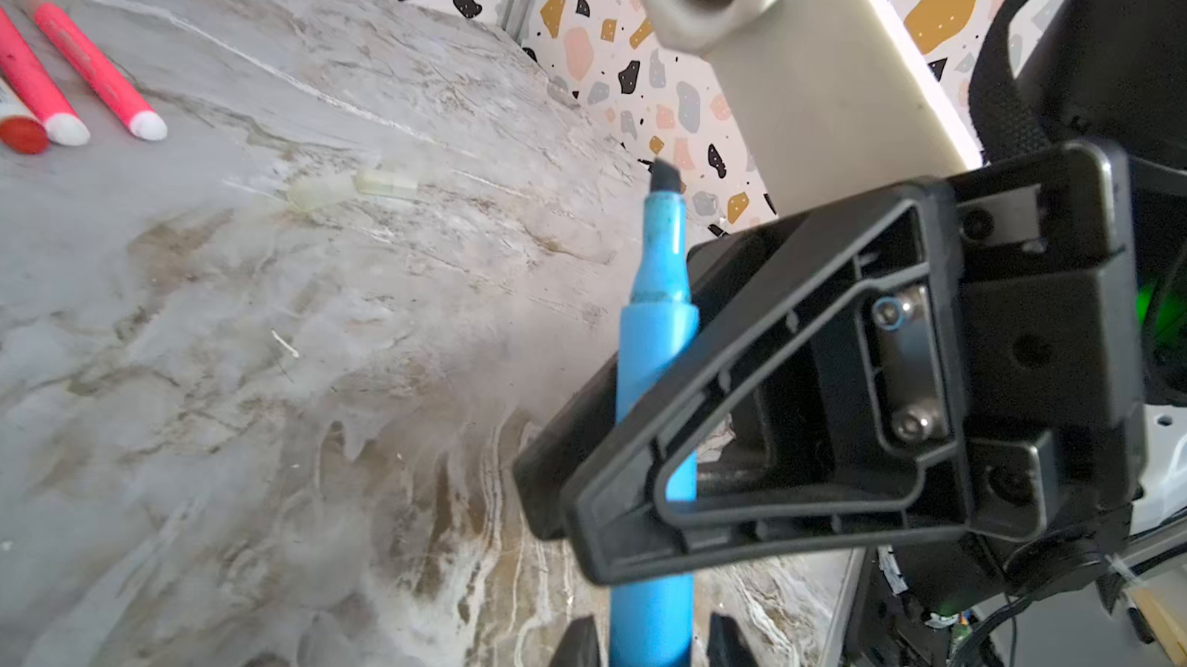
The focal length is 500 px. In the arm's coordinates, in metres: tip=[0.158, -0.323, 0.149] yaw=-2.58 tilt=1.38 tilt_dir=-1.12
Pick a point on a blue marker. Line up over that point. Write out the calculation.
Blue marker: pixel (649, 619)
Where the gripper would land: (655, 655)
Error right in the image ≈ -0.007 m
Error up in the image ≈ 0.001 m
Image right, in the arm's axes = (cos(yaw), sin(yaw)) = (cos(-2.58), sin(-2.58)) = (-0.846, -0.533)
Image up, in the arm's axes = (-sin(yaw), cos(yaw)) = (0.533, -0.846)
Move = error right * image right + error up * image up = -0.007 * (-0.846, -0.533) + 0.001 * (0.533, -0.846) = (0.006, 0.003) m
Target = tip + move = (0.158, -0.323) + (0.006, 0.003) = (0.164, -0.320) m
Length of the move = sqrt(0.006^2 + 0.003^2) = 0.007 m
Already lined up (within 0.02 m)? 0.007 < 0.02, so yes
